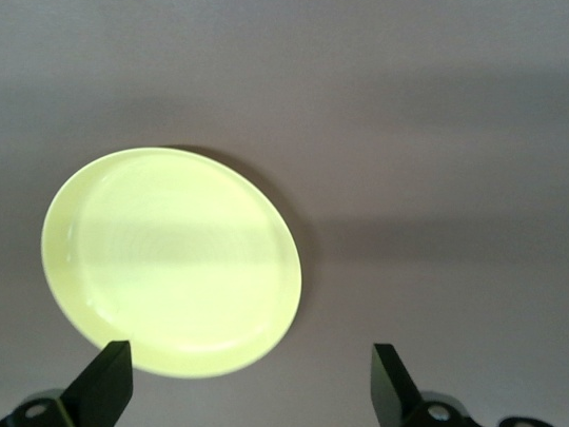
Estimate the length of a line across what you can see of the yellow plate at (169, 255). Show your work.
Physical span: about 18.5 cm
Edge pixels: (53, 202), (291, 321)
Apparent span = sqrt((291 - 53)^2 + (321 - 202)^2) = 266 px
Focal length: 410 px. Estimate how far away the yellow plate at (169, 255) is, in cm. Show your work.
Depth = focal length * physical span / apparent span = 410 * 18.5 / 266 = 28.5 cm
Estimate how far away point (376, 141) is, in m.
0.257
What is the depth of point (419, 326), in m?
0.306
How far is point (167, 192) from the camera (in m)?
0.278
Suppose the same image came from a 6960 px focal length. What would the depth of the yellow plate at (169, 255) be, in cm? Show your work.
Depth = focal length * physical span / apparent span = 6960 * 18.5 / 266 = 484.1 cm
